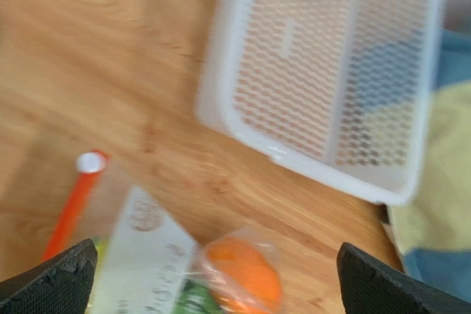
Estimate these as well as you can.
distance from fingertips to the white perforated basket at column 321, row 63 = 16.4 inches
